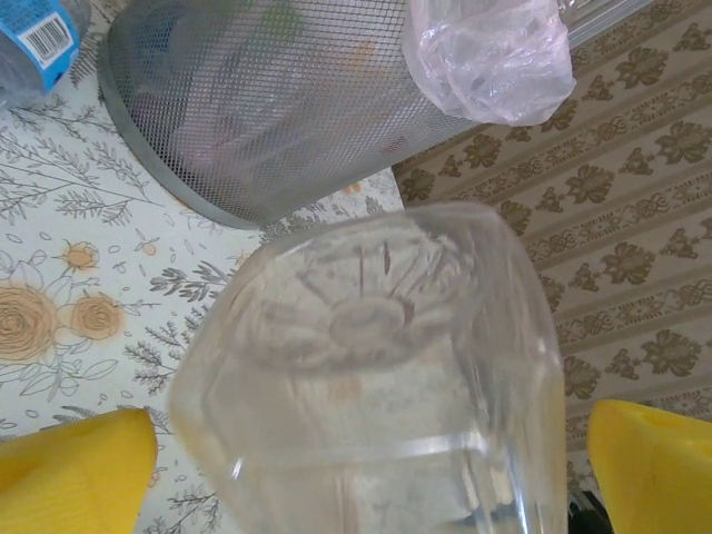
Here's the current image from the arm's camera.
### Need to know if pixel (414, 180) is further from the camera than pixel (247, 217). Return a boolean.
true

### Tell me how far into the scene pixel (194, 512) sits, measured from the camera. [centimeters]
roughly 25.6 cm

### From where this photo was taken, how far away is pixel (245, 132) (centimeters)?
roughly 28.7 cm

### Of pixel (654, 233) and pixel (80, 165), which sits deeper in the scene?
pixel (654, 233)

